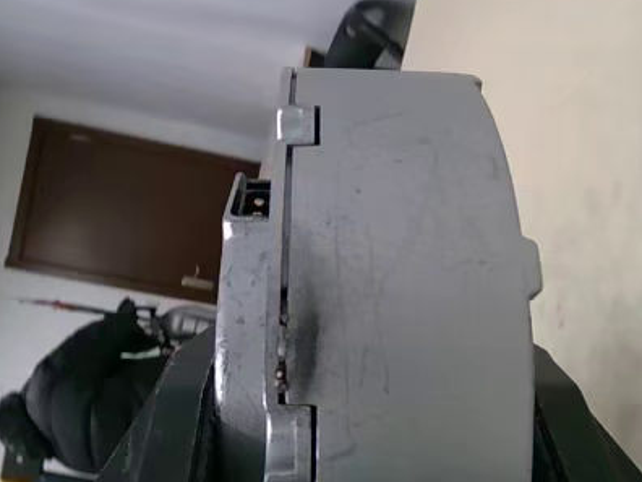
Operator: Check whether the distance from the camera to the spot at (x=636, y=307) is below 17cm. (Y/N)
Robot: N.
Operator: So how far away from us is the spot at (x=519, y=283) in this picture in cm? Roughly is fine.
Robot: 7
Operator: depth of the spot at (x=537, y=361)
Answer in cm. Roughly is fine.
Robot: 9
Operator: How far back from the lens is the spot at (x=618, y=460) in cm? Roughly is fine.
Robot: 7
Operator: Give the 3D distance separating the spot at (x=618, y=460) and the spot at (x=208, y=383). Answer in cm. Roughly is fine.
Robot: 5
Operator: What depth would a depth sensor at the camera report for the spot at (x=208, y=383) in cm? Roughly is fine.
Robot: 8
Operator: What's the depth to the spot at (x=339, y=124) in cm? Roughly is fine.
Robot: 8
